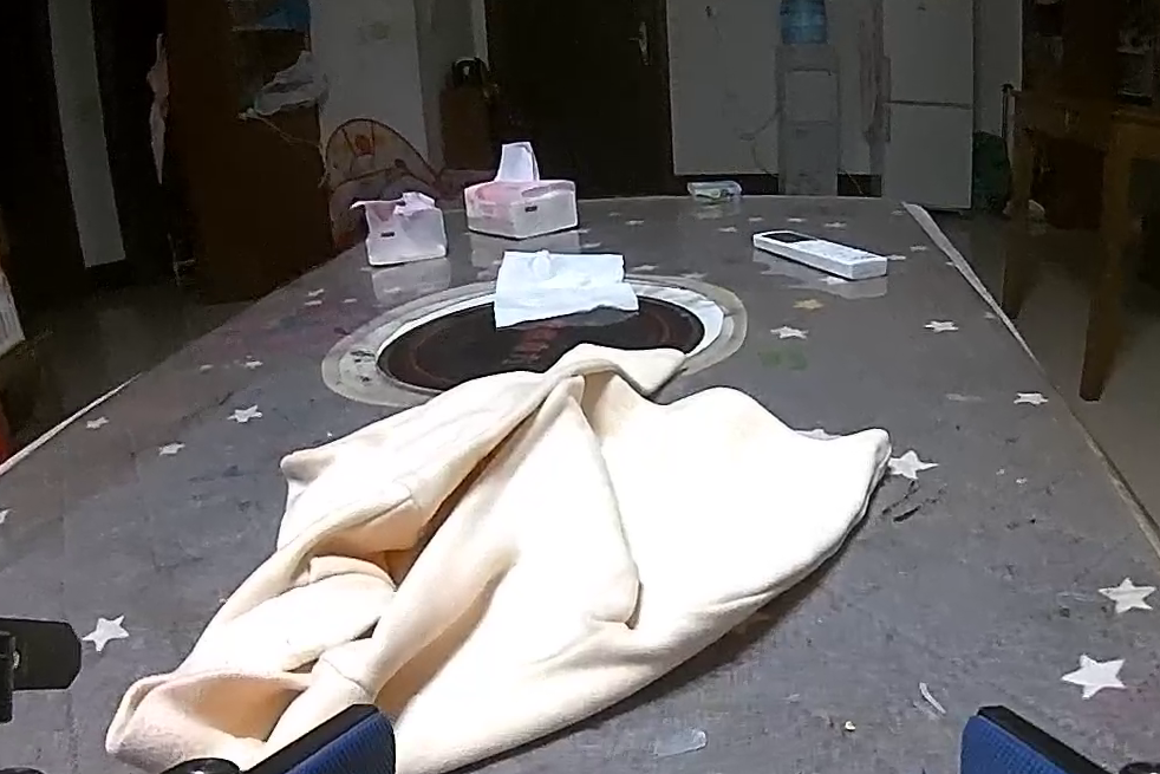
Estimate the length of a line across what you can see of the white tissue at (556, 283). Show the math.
Real size ~ 11.1 cm
Opposite edges: (495, 291), (623, 275)
Size in pixels = sqrt((623 - 495)**2 + (291 - 275)**2) = 129 px
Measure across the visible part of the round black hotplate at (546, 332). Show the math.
Real size ~ 23.5 cm
Opposite edges: (379, 358), (688, 311)
Size in pixels = sqrt((688 - 379)**2 + (358 - 311)**2) = 313 px
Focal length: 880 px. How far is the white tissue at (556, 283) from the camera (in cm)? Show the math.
Depth = focal length * real size / size in pixels = 880 * 11.1 / 129 = 75.7 cm
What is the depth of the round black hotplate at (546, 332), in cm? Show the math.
Depth = focal length * real size / size in pixels = 880 * 23.5 / 313 = 66.1 cm
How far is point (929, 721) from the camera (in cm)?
26.2
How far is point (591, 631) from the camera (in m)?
0.271
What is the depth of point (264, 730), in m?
0.233
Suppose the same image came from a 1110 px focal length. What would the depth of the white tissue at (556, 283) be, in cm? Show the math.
Depth = focal length * real size / size in pixels = 1110 * 11.1 / 129 = 95.5 cm
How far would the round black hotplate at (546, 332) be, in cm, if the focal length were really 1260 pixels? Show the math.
Depth = focal length * real size / size in pixels = 1260 * 23.5 / 313 = 94.6 cm
